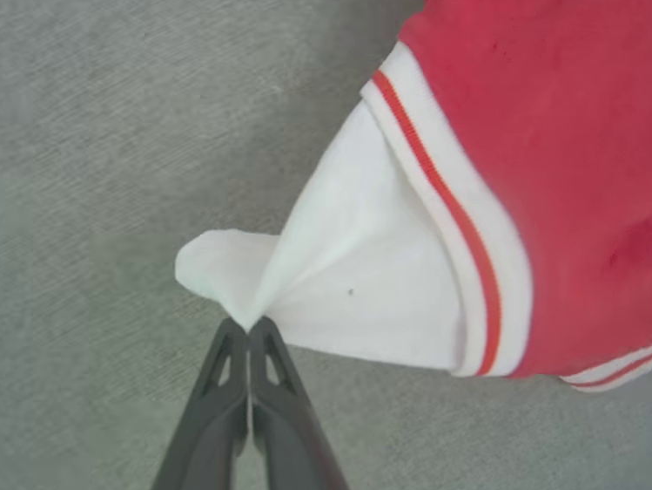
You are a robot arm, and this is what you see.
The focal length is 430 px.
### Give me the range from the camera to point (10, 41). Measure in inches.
6.7 inches or so.

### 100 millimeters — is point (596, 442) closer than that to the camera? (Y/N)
N

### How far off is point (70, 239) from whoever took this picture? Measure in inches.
Its depth is about 6.5 inches.

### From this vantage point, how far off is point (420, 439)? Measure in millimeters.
Roughly 193 millimeters from the viewpoint.

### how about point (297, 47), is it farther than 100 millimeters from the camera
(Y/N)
Y

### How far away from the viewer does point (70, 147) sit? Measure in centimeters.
Depth: 16.9 centimeters.

